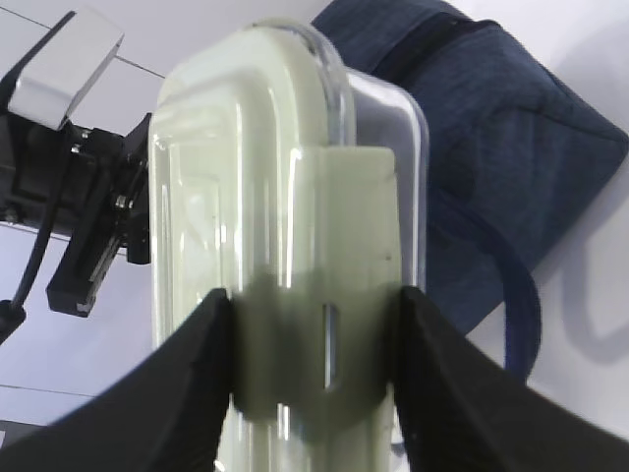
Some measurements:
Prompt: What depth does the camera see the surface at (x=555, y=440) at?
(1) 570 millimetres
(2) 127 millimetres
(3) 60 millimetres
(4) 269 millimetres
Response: 3

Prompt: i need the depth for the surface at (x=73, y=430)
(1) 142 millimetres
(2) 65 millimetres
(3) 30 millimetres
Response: 2

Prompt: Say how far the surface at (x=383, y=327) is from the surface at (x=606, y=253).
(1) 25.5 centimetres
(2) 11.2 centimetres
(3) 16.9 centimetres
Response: 1

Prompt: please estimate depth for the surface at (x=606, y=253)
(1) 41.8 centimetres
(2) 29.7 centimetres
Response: 2

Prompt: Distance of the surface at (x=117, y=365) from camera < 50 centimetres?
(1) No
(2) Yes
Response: 1

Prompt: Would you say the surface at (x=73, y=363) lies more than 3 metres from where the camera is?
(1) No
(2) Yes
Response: 1

